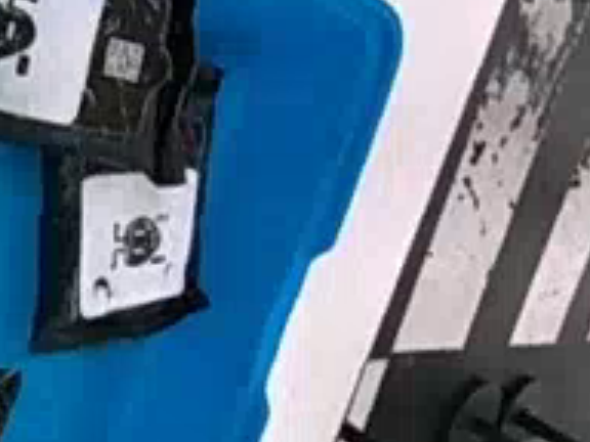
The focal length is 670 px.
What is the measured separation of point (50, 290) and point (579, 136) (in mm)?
2329

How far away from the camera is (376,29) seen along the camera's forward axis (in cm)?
30.2

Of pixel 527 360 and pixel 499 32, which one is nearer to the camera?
pixel 499 32

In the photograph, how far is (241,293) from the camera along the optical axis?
337mm

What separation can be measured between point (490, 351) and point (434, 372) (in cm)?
32.9

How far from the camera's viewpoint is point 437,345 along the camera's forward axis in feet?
7.11

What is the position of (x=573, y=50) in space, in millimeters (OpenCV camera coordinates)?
(872, -539, 2105)

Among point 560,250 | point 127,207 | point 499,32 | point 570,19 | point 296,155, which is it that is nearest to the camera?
point 127,207

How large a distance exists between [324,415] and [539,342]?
239.9cm

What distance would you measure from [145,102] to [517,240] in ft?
7.18

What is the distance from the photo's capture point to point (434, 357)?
2.17 m

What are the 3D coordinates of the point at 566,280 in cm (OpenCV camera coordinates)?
(106.1, 23.2, 267.0)

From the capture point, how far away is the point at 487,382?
247.2 centimetres

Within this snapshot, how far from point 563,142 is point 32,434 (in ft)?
7.30

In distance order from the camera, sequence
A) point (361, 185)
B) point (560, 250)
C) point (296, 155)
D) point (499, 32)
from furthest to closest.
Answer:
1. point (560, 250)
2. point (499, 32)
3. point (361, 185)
4. point (296, 155)

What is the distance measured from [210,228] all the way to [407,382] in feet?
6.17

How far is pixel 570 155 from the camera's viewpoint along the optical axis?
7.626ft

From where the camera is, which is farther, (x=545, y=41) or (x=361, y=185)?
(x=545, y=41)

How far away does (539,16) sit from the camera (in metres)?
1.91

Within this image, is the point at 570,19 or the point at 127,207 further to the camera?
the point at 570,19

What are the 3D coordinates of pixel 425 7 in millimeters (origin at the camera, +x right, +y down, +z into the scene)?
(82, -136, 420)

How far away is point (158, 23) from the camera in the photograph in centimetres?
24.8

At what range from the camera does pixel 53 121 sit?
23.6 cm
